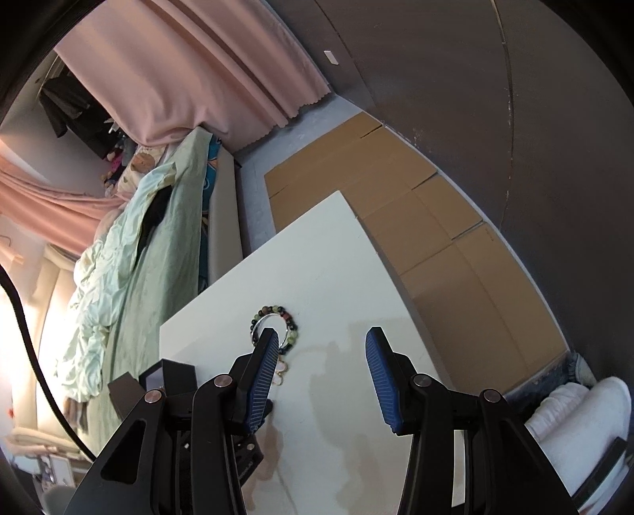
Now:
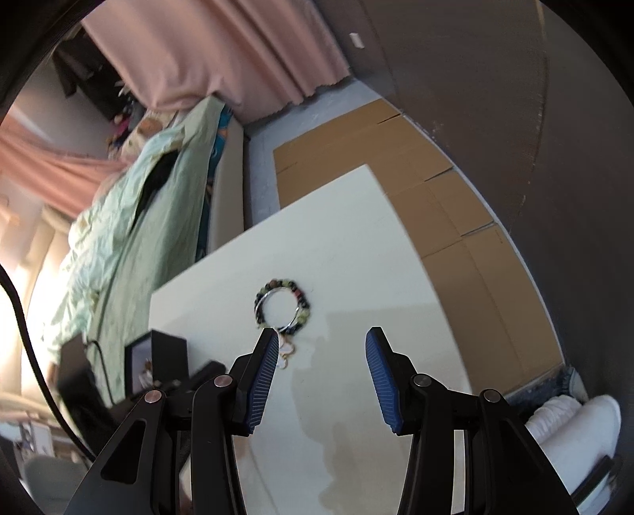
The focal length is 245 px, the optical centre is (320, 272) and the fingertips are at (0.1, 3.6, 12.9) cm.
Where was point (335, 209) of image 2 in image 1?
[315, 235]
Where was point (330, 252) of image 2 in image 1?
[312, 276]
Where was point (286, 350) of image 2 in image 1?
[281, 368]
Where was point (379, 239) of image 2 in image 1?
[355, 259]
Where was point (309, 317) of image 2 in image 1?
[298, 338]
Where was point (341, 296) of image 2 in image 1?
[324, 316]
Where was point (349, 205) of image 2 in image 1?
[327, 230]
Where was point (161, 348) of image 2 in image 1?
[172, 376]
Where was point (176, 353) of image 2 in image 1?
[186, 378]
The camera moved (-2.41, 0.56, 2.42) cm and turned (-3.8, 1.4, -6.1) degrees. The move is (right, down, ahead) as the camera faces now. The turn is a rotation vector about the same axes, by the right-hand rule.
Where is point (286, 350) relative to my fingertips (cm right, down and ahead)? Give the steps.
Match in image 1: (281, 368)
Lens distortion: too large to triangulate
Depth ≈ 22.0 cm
Right of the camera ≈ -3.2 cm
Down from the camera ≈ 7.3 cm
From the fingertips = (right, down, depth) - fingertips = (-3.2, 7.3, 22.0) - (0.1, 3.6, 12.9) = (-3.3, 3.7, 9.1) cm
Between the fingers? no
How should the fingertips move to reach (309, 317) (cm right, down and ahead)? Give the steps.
Match in image 1: (298, 338)
Lens distortion: small
Without the rotation = (298, 338) rotated by (3.8, -1.4, 6.1) degrees = (286, 318)
Disparity in x = 286 - 309 = -23 px
Pixels from centre = 286 - 320 = -34 px
Depth = (focal length · move right - pixels from centre · move ahead) / disparity = (245 · (-2.41) - (-34) · 2.42) / (-23) = (-590.45 - (-82.28)) / (-23) = -508.17 / (-23) = 22.1 cm
Right of the camera = (x - centre x) · depth / focal length = (309 - 320) · 22.1 / 245 = -1.0 cm
Down from the camera = (y - centre y) · depth / focal length = (317 - 272) · 22.1 / 245 = 4.1 cm
From the fingertips = (right, down, depth) - fingertips = (-1.0, 4.1, 22.1) - (0.1, 3.6, 12.9) = (-1.1, 0.5, 9.2) cm
Between the fingers? no
